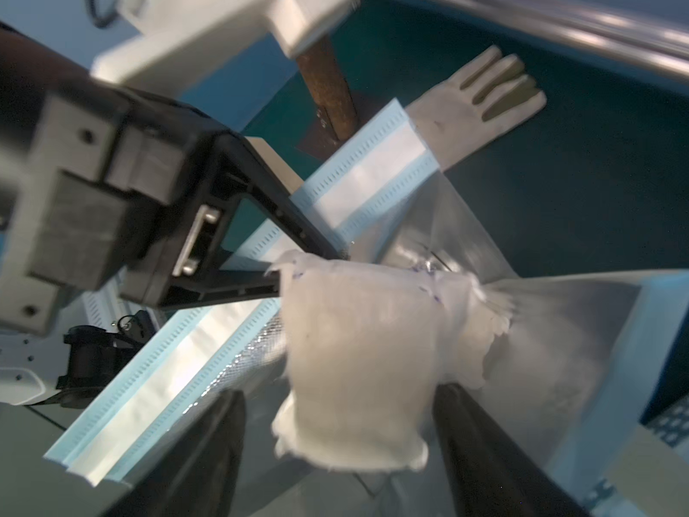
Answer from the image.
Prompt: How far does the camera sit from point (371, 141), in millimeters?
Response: 144 mm

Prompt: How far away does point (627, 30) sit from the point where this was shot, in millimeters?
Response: 343 mm

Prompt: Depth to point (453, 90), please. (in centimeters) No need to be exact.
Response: 46 cm

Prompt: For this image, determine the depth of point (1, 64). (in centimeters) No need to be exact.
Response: 8 cm

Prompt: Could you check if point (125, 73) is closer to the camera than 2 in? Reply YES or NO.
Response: NO

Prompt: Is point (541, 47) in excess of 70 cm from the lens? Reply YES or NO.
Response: NO

